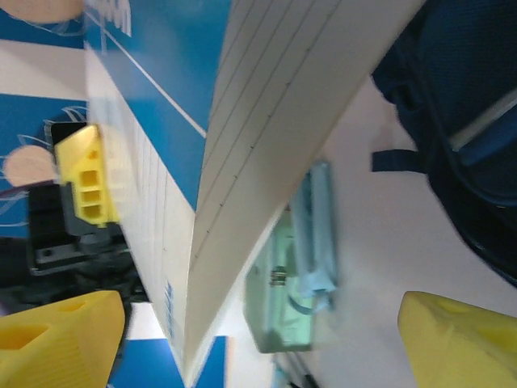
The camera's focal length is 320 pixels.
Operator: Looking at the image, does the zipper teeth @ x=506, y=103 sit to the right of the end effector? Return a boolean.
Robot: True
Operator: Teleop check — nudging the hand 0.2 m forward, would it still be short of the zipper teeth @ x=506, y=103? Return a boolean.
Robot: False
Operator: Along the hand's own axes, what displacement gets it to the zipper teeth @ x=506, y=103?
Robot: Right 0.127 m, up 0.042 m, forward 0.099 m
